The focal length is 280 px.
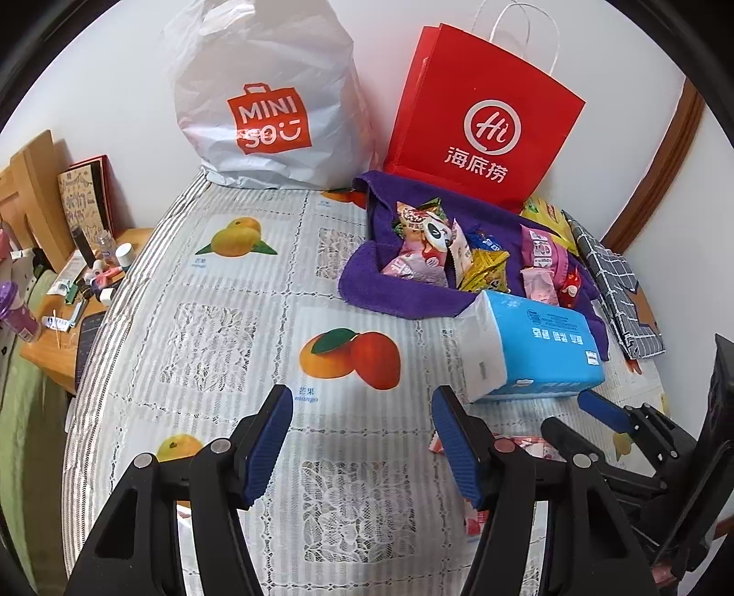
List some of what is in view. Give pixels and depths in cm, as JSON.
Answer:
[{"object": "fruit-print cloth", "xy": [220, 321], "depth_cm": 21.9}]

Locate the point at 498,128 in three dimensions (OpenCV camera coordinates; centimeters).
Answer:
(18.4, -25.7, 28.2)

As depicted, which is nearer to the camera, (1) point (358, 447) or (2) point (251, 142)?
(1) point (358, 447)

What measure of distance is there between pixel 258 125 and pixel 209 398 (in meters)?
0.296

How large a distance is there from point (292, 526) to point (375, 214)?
1.018ft

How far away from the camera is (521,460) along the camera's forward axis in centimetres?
6.6

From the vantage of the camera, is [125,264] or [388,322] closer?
[388,322]

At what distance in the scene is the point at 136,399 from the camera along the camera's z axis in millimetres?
162

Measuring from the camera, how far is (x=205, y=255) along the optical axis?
254 mm

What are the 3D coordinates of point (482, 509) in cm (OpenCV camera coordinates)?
(3.4, 5.3, 6.0)

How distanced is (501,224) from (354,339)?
0.326 m

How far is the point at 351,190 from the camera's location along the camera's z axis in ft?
1.225

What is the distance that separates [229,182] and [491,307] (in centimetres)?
35.3

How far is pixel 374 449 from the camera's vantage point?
7.46 inches

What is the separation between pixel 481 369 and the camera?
0.709 ft

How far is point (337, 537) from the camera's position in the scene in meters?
0.144

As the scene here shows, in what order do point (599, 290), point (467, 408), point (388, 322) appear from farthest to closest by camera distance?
point (599, 290) > point (388, 322) > point (467, 408)

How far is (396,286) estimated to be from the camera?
0.237 meters
